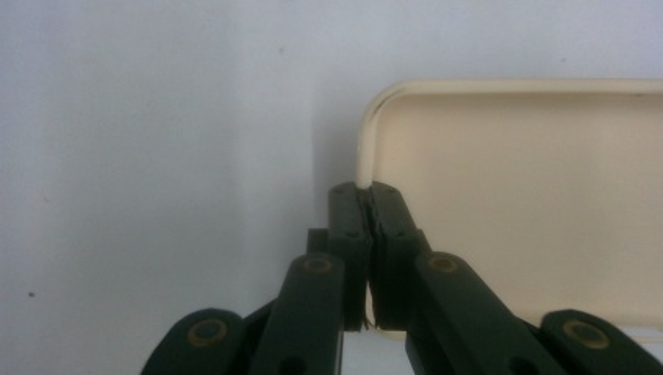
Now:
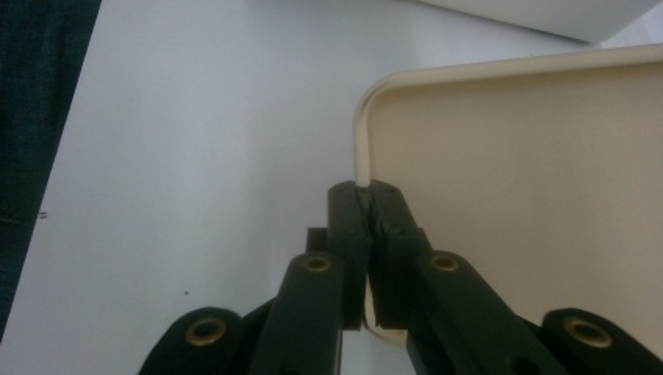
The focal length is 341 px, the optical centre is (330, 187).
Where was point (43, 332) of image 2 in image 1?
out of view
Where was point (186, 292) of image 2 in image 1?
[41, 287]
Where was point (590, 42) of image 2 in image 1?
out of view
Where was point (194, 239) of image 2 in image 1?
[41, 219]
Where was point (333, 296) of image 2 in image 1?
on the gripper
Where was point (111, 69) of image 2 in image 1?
out of view
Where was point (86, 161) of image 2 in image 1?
out of view
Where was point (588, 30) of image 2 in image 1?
out of view
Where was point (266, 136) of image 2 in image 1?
[134, 54]
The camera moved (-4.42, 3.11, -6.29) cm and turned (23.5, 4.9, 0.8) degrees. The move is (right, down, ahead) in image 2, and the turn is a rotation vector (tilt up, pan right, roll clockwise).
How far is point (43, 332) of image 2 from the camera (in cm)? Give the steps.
In image 1: out of view, so can't triangulate
Estimated depth ~ 12.8 cm
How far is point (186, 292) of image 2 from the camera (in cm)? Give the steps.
In image 1: (41, 287)
Lens distortion: small
Without the rotation = (41, 287) rotated by (-23.5, -4.9, -0.8) degrees = (-101, 500)
Disparity in x = -101 - 186 = -287 px
Pixels from centre = -101 - 330 = -431 px
Depth = (focal length * move right - pixels from centre * move ahead) / disparity = (341 * (-4.42) - (-431) * (-6.29)) / (-287) = (-1507.22 - 2710.99) / (-287) = -4218.21 / (-287) = 14.7 cm
